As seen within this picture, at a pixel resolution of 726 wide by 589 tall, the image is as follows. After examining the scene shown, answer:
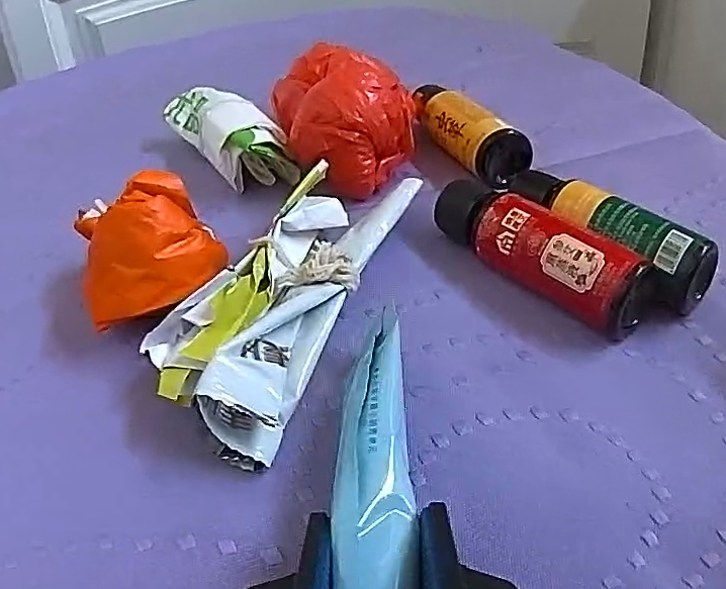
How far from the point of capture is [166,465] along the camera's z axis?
0.14m

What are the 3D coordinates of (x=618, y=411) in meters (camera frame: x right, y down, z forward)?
(0.062, 0.027, 0.139)

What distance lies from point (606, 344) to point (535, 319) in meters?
0.02

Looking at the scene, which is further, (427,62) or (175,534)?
(427,62)

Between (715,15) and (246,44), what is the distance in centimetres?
60.3

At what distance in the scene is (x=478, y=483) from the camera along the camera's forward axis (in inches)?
5.01

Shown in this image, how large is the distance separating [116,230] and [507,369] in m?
0.11

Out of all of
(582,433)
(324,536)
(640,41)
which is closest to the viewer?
(324,536)

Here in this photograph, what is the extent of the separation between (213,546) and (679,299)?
13.4cm

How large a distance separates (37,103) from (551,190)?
13.12 inches

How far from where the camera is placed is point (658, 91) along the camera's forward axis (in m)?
0.79

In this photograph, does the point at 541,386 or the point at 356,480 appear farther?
the point at 541,386

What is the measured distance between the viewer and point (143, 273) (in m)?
0.15

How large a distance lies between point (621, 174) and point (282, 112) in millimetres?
135

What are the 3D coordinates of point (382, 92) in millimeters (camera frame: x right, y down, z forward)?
(7, -72, 212)

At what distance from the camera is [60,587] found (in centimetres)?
11.2

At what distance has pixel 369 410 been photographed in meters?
0.13

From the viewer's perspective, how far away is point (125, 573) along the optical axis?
115 millimetres

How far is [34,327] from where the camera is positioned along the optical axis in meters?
0.18

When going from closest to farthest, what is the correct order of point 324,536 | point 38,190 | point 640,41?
1. point 324,536
2. point 38,190
3. point 640,41

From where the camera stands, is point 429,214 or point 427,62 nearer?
point 429,214

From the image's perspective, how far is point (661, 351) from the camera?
0.15 m

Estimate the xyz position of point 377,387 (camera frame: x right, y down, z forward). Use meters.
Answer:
(0.003, 0.020, 0.132)
